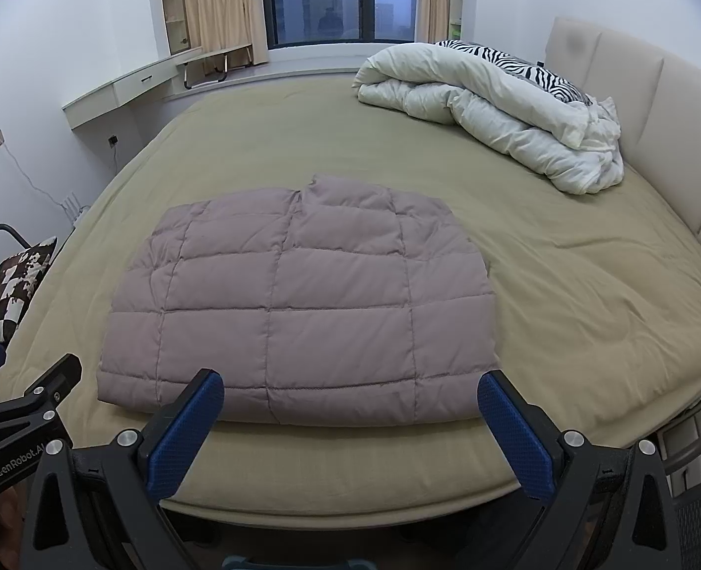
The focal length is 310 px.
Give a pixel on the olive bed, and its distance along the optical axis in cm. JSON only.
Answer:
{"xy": [582, 289], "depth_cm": 46.6}

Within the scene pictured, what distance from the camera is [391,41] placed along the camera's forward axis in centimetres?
234.1

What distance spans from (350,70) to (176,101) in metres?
1.503

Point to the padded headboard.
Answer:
(658,114)

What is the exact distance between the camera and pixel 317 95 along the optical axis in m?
1.228

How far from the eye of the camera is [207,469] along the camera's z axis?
11.47 inches

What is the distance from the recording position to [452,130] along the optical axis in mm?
945

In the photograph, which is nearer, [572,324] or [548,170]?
[572,324]

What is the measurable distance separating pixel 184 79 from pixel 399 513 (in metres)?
3.135

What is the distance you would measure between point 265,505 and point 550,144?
1080 mm

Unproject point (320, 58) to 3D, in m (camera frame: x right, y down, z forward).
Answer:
(-0.284, -2.172, 2.349)

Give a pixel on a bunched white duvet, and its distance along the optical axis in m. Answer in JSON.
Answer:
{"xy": [499, 114], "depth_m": 0.811}

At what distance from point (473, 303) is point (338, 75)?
2.246 metres

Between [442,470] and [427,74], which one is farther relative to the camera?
[427,74]

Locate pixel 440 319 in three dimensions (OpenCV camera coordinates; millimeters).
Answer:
(108, 41, 356)

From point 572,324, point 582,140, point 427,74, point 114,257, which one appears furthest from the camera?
point 427,74

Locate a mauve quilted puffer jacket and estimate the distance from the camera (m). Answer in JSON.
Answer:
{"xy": [300, 304], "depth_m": 0.357}

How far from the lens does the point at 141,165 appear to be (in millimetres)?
872

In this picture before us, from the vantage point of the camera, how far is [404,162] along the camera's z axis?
2.533 ft

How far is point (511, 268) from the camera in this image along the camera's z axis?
0.507m

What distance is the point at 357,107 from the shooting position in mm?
1093
